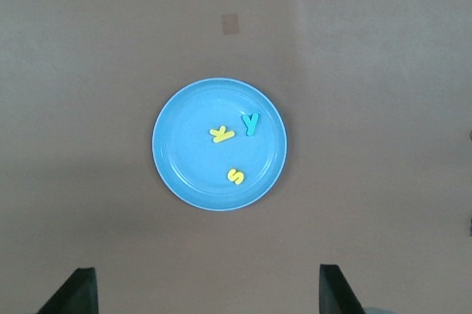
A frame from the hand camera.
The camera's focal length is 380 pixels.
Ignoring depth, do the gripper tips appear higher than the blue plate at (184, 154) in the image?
no
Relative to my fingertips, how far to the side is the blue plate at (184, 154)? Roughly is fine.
65 mm left
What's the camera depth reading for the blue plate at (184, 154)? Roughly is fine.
about 574 mm
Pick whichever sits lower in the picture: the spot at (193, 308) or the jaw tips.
the spot at (193, 308)
